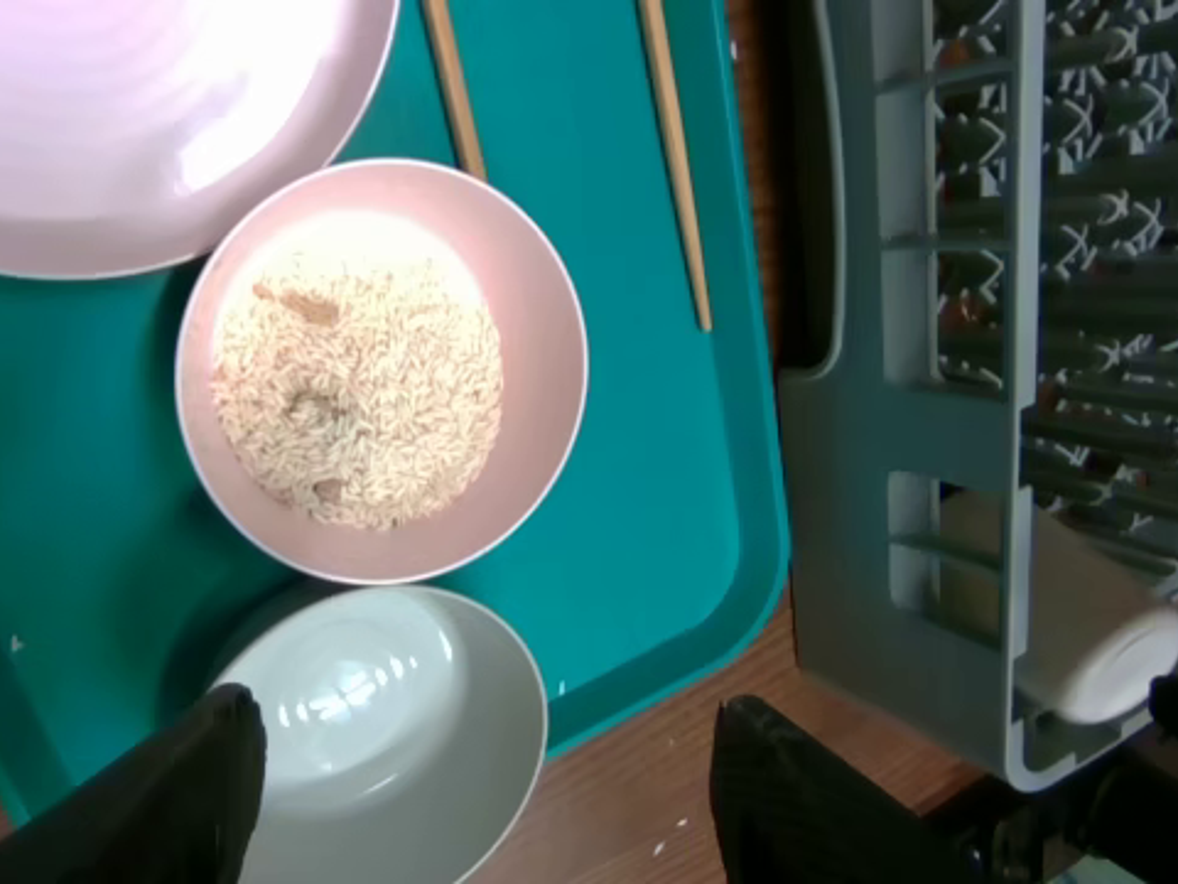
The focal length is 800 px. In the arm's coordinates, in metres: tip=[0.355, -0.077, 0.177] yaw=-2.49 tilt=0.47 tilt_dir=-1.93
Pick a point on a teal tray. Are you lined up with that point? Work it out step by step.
Teal tray: pixel (72, 578)
Where the gripper would land: (273, 448)
Error right in the picture ≈ -0.061 m
Error up in the picture ≈ -0.040 m
Picture right, in the arm's axes = (cos(yaw), sin(yaw)) = (cos(-2.49), sin(-2.49)) = (-0.795, -0.606)
Picture up, in the arm's axes = (-sin(yaw), cos(yaw)) = (0.606, -0.795)
Move = error right · picture right + error up · picture up = -0.061 · (-0.795, -0.606) + (-0.040) · (0.606, -0.795) = (0.024, 0.069) m
New position = tip + move = (0.355, -0.077) + (0.024, 0.069) = (0.379, -0.008) m
Distance to move = √(0.024² + 0.069²) = 0.073 m
Lined up (within 0.02 m)? 0.073 ≥ 0.02, so no
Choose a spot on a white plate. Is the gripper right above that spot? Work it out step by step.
White plate: pixel (50, 138)
Where the gripper would land: (273, 448)
Error right in the picture ≈ -0.054 m
Error up in the picture ≈ 0.089 m
Picture right, in the arm's axes = (cos(yaw), sin(yaw)) = (cos(-2.49), sin(-2.49)) = (-0.795, -0.606)
Picture up, in the arm's axes = (-sin(yaw), cos(yaw)) = (0.606, -0.795)
Move = error right · picture right + error up · picture up = -0.054 · (-0.795, -0.606) + 0.089 · (0.606, -0.795) = (0.097, -0.038) m
New position = tip + move = (0.355, -0.077) + (0.097, -0.038) = (0.452, -0.115) m
Distance to move = √(0.097² + (-0.038)²) = 0.104 m
Lined up (within 0.02 m)? 0.104 ≥ 0.02, so no
